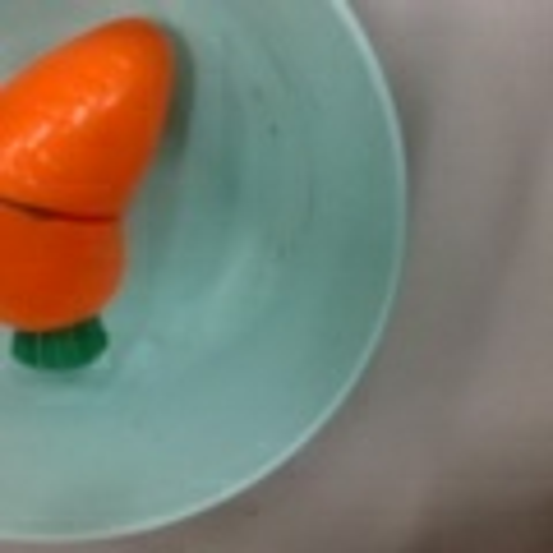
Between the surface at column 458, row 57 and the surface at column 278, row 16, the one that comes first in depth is the surface at column 278, row 16.
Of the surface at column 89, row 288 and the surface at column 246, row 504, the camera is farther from the surface at column 246, row 504.
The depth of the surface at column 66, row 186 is 139 mm.
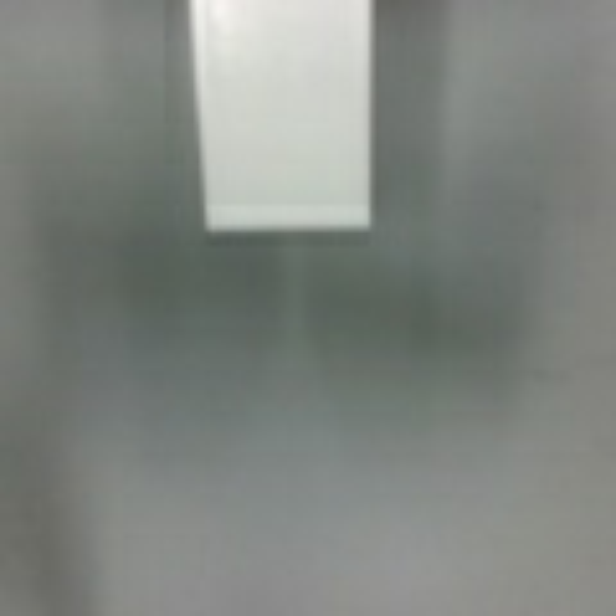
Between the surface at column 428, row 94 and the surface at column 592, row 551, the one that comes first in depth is the surface at column 428, row 94.
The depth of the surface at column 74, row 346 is 176 mm.
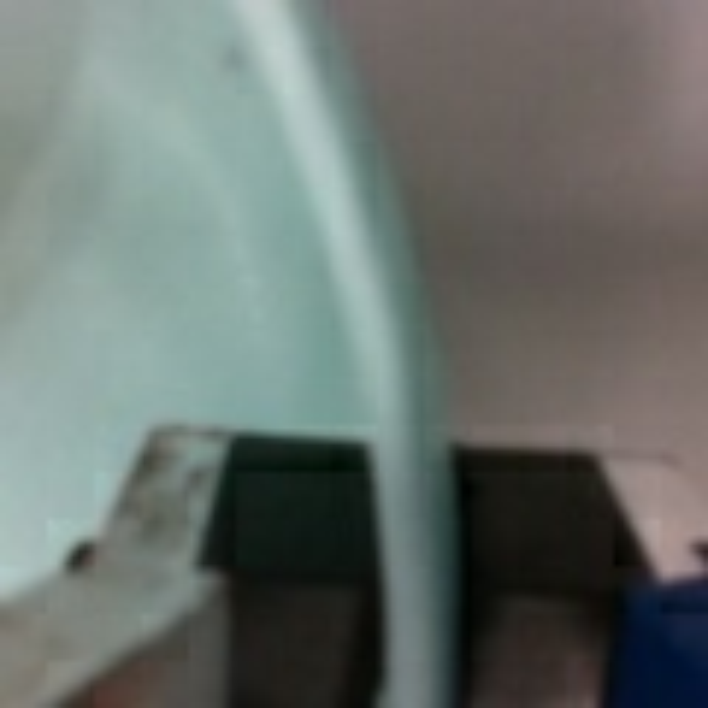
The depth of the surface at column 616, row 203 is 156 mm.
